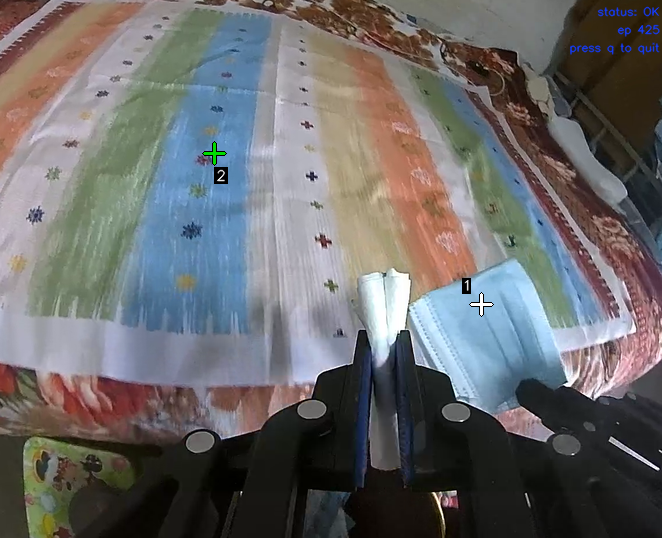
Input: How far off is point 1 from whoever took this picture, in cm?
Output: Approx. 17.4 centimeters
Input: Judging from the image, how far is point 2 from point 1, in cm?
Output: Approx. 37.8 centimeters
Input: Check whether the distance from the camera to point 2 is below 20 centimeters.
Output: No
